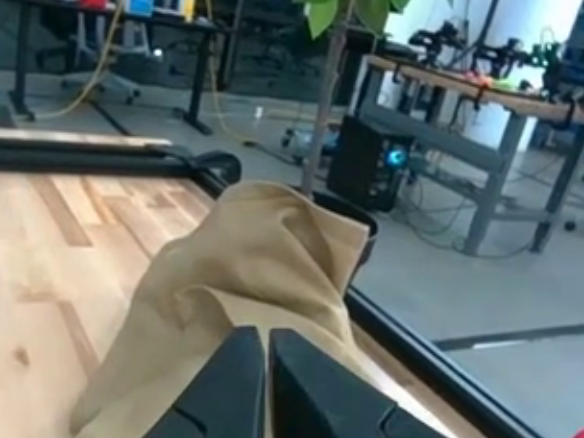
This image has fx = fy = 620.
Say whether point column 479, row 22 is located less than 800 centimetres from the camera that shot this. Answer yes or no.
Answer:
yes
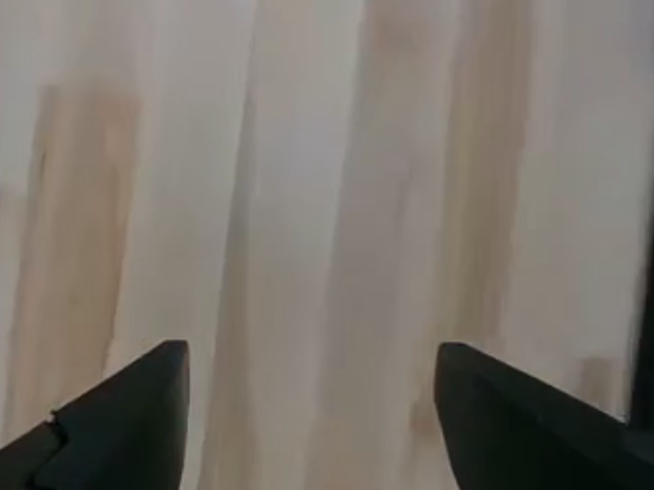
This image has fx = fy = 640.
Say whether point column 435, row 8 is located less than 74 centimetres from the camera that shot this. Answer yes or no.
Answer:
yes
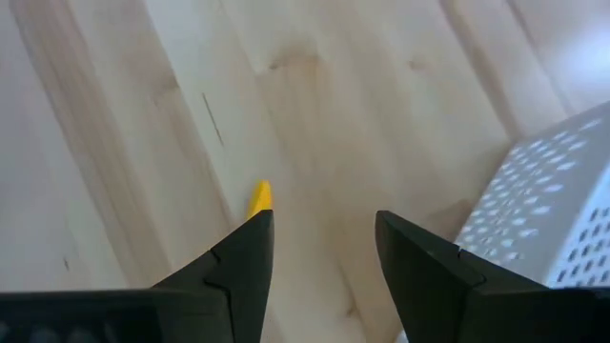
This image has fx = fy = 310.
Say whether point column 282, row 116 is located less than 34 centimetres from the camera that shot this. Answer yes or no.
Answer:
yes
